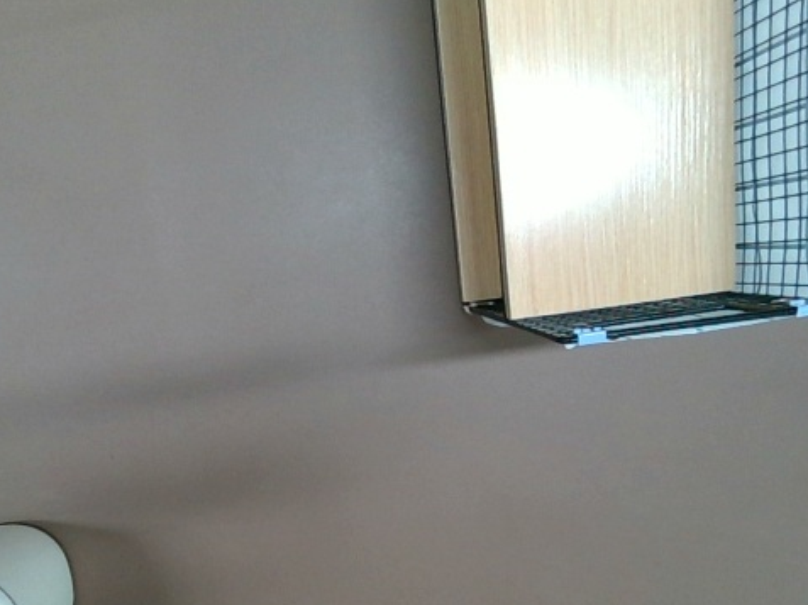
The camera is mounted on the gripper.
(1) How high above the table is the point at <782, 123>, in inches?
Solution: About 5.6 in.
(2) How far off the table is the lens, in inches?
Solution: About 24.0 in.
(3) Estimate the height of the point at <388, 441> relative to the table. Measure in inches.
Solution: About 0.0 in.
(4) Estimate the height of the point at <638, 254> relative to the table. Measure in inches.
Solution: About 4.8 in.
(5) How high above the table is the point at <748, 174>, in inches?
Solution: About 4.8 in.
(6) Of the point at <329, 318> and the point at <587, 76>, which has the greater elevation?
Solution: The point at <587, 76>.
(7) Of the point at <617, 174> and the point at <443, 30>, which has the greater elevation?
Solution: The point at <617, 174>.
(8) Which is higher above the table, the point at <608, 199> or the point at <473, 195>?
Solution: The point at <608, 199>.
